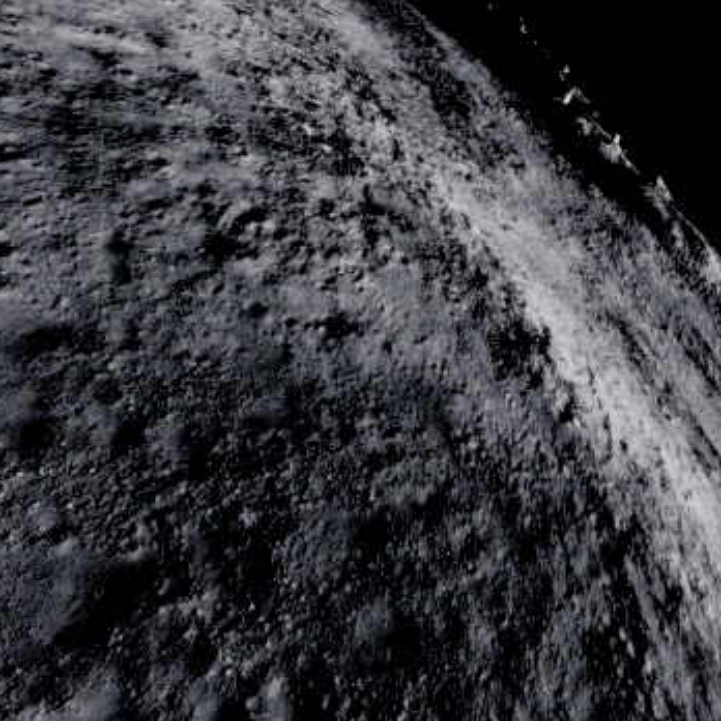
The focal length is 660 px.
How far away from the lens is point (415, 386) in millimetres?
15431

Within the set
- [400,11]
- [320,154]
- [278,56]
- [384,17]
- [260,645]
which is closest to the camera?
[260,645]

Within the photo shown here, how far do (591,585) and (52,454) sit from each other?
424 inches

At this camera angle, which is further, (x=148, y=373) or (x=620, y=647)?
(x=620, y=647)

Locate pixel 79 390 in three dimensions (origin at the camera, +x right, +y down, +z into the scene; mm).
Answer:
(-3899, 447, 10110)

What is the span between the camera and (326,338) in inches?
577

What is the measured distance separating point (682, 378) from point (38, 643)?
156ft

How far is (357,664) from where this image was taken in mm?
9244

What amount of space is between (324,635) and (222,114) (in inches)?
588

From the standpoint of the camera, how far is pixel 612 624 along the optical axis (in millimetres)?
13202

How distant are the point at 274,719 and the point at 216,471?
12.1ft

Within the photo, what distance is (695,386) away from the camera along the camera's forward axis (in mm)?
47928

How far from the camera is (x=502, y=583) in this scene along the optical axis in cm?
1213

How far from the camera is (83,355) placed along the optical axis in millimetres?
10610

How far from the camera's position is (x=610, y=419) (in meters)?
23.5

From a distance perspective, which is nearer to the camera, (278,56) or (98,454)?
(98,454)

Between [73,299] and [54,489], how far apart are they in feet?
11.9

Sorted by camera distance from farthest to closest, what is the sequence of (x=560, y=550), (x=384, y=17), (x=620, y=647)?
(x=384, y=17), (x=560, y=550), (x=620, y=647)

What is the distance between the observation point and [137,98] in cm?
1692

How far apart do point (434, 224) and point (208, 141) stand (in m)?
10.7

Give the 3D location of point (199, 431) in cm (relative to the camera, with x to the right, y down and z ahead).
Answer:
(-241, 113, 1077)

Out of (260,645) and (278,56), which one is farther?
(278,56)

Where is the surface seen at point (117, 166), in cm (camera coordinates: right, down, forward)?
(-482, -392, 1448)
